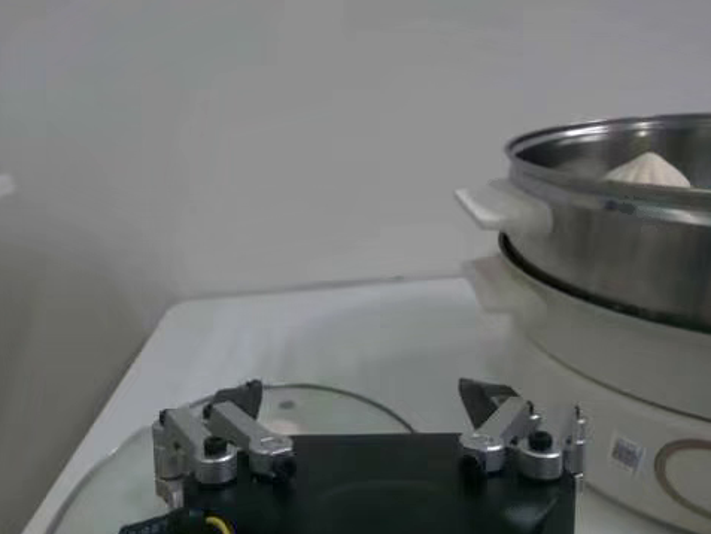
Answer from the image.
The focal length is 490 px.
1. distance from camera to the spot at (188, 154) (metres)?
0.608 metres
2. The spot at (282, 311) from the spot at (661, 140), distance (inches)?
17.4 inches
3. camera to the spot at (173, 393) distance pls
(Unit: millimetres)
476 millimetres
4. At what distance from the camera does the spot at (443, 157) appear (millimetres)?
631 millimetres
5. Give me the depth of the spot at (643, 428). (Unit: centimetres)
28.9 centimetres
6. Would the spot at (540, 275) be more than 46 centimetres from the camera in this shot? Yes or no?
no
